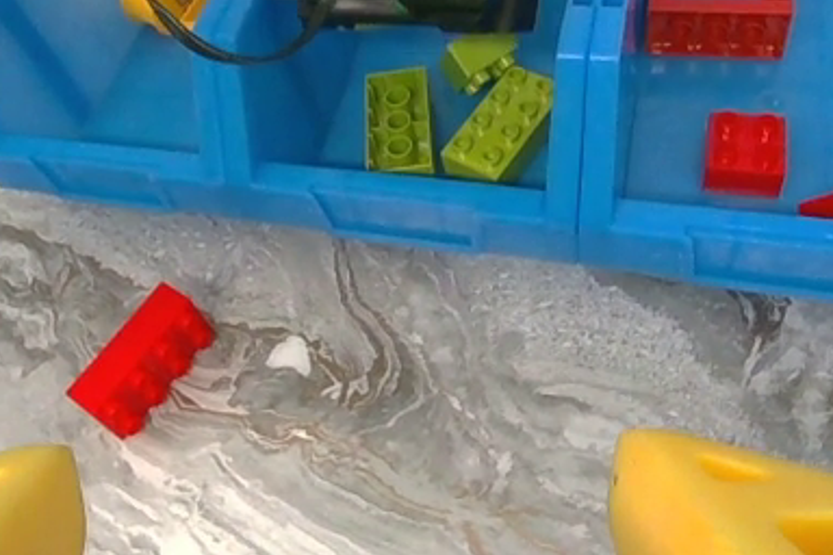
my fingertips and the red long brick seen at <142, 358>: how far apart? Reply in plain English.
The red long brick seen at <142, 358> sits 288mm from the gripper's fingertips.
Estimate the straight-line distance from the gripper tips to the small red square brick seen at <747, 150>. Reply in plain English.
The gap between the jaw tips and the small red square brick seen at <747, 150> is about 324mm.
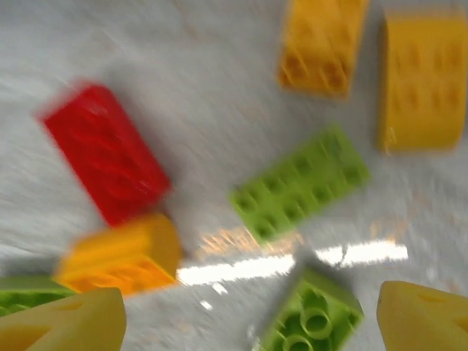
my fingertips and the orange brick seen at <122, 258>: how far apart? Reply in plain English.
The orange brick seen at <122, 258> sits 83mm from the gripper's fingertips.
Estimate the straight-line distance from the gripper tips to the lime brick seen at <299, 183>. Reply in plain English.
The gap between the jaw tips and the lime brick seen at <299, 183> is about 79mm.
